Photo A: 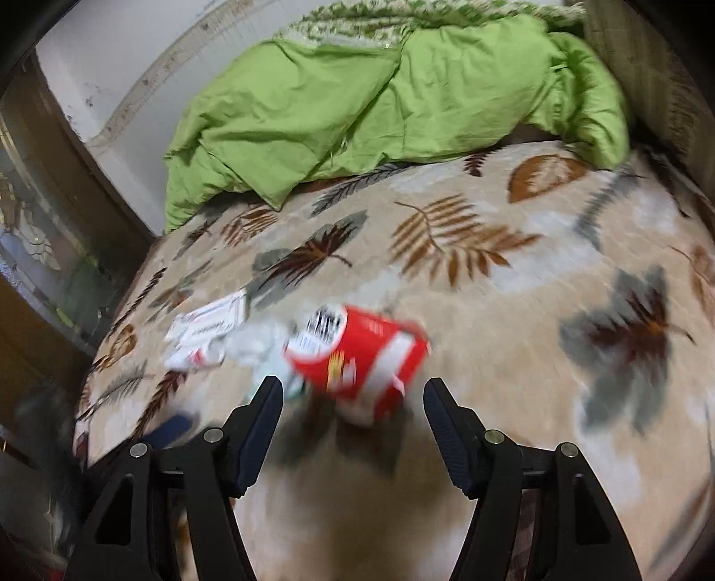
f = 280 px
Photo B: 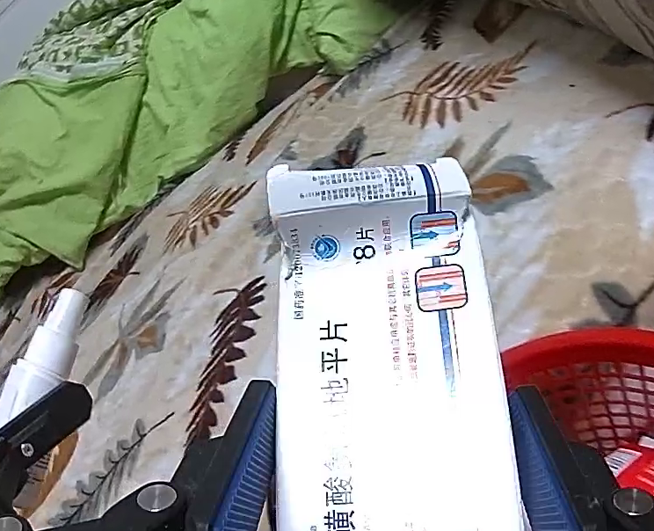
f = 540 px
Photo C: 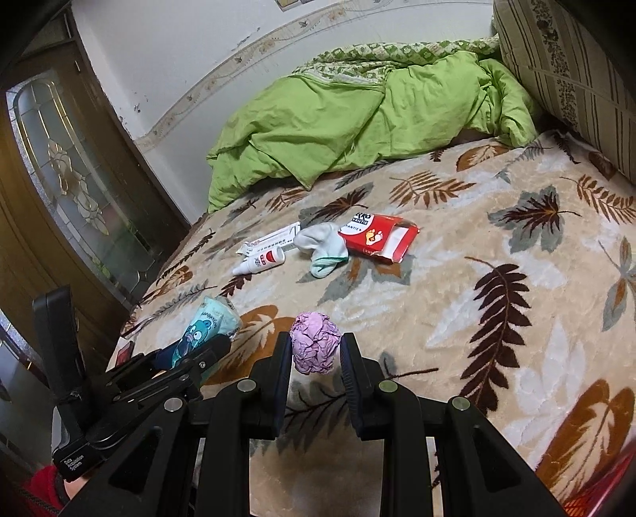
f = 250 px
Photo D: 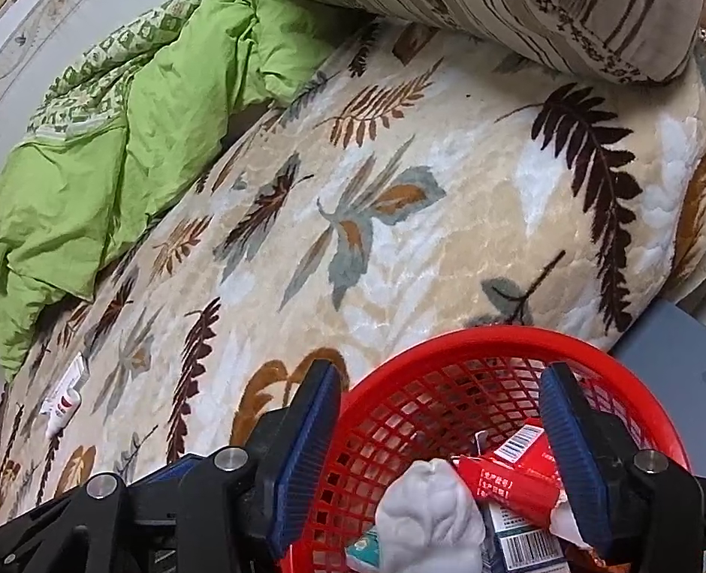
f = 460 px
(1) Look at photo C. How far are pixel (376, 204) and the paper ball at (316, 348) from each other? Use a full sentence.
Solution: The direct distance between pixel (376, 204) and the paper ball at (316, 348) works out to 35.3 centimetres.
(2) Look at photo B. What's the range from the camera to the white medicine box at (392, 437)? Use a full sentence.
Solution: Looking through the camera, the white medicine box at (392, 437) is about 10.5 centimetres away.
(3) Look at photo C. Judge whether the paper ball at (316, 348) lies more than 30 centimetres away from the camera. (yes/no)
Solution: No
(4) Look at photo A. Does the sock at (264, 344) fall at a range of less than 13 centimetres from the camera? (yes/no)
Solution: No
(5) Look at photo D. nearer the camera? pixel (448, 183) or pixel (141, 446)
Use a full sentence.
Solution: For pixel (448, 183) versus pixel (141, 446), closer to the camera is pixel (448, 183).
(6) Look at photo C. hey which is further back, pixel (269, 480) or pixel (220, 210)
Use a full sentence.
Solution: Comparing how far pixel (269, 480) and pixel (220, 210) are from the camera, the farther is pixel (220, 210).
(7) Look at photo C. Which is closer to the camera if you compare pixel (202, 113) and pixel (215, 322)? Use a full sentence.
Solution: Between pixel (202, 113) and pixel (215, 322), the lens is nearest to pixel (215, 322).
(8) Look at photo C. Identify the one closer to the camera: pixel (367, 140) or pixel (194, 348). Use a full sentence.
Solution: Between pixel (367, 140) and pixel (194, 348), the lens is nearest to pixel (194, 348).
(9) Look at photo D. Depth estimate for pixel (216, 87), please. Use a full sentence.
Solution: Seen from the camera, pixel (216, 87) lies at a depth of 73.9 centimetres.
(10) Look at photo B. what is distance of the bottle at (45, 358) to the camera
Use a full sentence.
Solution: Measured from the camera, the bottle at (45, 358) is 20.1 centimetres away.
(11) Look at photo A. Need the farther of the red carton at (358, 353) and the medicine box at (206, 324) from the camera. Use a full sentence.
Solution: Comparing the medicine box at (206, 324) and the red carton at (358, 353), the more distant object is the medicine box.
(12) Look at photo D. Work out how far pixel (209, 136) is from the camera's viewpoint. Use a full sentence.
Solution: Measured from the camera, pixel (209, 136) is 77.0 centimetres away.
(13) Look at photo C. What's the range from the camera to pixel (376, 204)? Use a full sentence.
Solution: The depth of pixel (376, 204) is 40.8 centimetres.
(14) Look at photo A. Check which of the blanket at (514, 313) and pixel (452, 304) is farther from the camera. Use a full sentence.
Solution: For the blanket at (514, 313) versus pixel (452, 304), the deeper object is pixel (452, 304).
